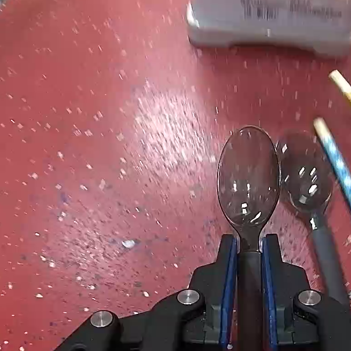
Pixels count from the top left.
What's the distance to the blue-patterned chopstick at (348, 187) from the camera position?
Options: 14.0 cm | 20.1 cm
14.0 cm

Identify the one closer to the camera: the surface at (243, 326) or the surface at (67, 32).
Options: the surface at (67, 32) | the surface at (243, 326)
the surface at (243, 326)

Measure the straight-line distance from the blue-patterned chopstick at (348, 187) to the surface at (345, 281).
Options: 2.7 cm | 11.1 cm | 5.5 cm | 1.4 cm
5.5 cm

